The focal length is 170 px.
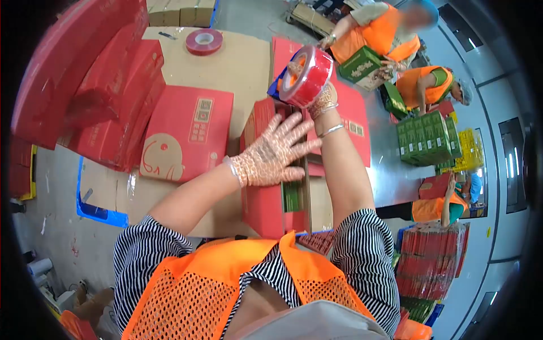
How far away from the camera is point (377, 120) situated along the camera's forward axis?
3.658 ft

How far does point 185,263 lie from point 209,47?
0.817m

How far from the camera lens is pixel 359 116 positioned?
25.87 inches

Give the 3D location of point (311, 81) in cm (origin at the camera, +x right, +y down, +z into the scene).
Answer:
(6.2, -13.7, 25.0)

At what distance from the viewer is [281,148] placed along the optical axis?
0.322 metres

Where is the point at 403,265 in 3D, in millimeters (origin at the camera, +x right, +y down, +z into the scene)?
(2116, 1597, 1844)

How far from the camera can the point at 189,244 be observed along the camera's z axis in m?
0.256

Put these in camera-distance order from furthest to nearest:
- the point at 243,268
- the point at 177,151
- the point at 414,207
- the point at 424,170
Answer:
the point at 424,170 > the point at 414,207 > the point at 177,151 > the point at 243,268

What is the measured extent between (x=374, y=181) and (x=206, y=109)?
91.6 cm

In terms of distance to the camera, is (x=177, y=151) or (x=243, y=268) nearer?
(x=243, y=268)

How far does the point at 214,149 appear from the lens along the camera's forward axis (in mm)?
495

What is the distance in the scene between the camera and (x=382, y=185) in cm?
90.4

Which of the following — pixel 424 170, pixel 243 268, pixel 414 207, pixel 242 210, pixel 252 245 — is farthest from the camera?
pixel 424 170

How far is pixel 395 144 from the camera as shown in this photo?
3.764 ft

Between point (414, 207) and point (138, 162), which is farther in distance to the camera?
point (414, 207)

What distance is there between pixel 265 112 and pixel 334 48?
937mm

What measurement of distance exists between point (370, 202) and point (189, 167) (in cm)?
47.2

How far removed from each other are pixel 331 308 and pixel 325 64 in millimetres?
309

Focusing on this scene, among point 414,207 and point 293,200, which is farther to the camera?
point 414,207

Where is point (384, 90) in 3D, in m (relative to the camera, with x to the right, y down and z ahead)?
(0.882, -0.601, 1.065)

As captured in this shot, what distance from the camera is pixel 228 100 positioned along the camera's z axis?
0.533 m

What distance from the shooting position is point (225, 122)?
0.522 meters

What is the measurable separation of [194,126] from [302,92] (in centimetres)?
36.0
